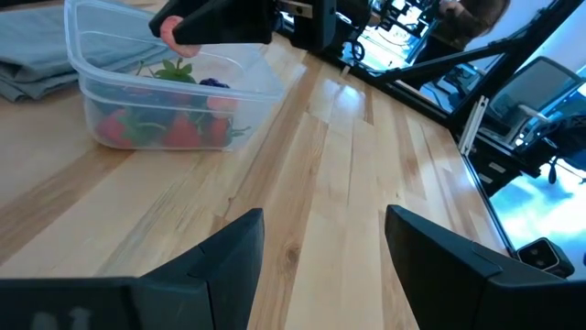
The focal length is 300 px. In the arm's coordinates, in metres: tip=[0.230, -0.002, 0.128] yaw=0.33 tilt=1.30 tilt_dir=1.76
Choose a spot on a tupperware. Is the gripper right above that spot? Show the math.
Tupperware: pixel (165, 101)
Going straight down, the gripper lands: below the picture
Error right in the picture: about -0.093 m
Error up in the picture: about 0.135 m
Picture right, in the arm's axes = (cos(yaw), sin(yaw)) = (cos(0.33), sin(0.33)) = (0.946, 0.324)
Picture up, in the arm's axes = (-sin(yaw), cos(yaw)) = (-0.324, 0.946)
Move = error right * picture right + error up * picture up = -0.093 * (0.946, 0.324) + 0.135 * (-0.324, 0.946) = (-0.132, 0.098) m
Target = tip + move = (0.230, -0.002) + (-0.132, 0.098) = (0.098, 0.096) m
Length of the move = sqrt((-0.132)^2 + 0.098^2) = 0.164 m
Lined up (within 0.02 m)? 0.164 >= 0.02, so no
